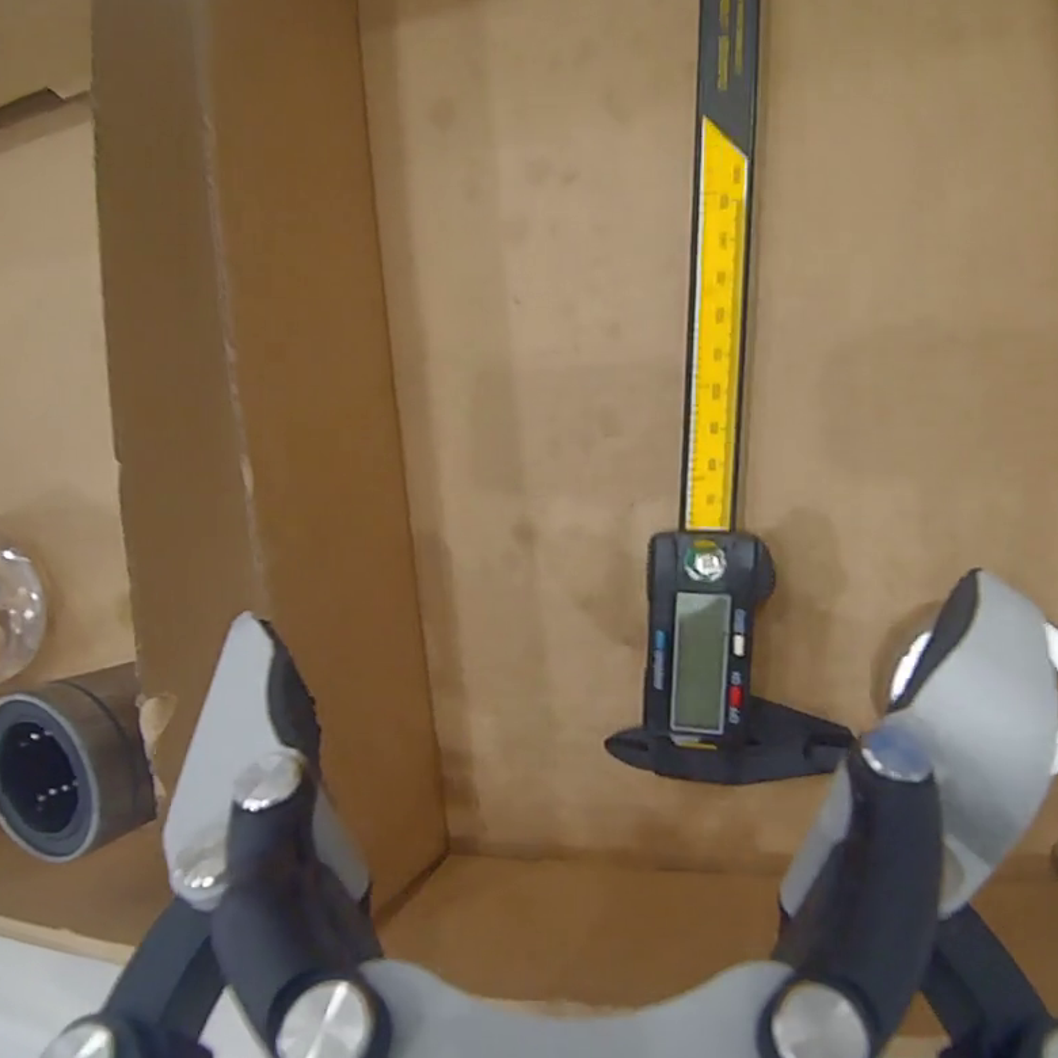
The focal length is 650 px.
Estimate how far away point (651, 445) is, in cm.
19.2
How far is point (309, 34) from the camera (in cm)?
17.3
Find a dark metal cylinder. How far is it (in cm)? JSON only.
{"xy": [38, 771], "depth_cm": 18.7}
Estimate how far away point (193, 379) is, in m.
0.159
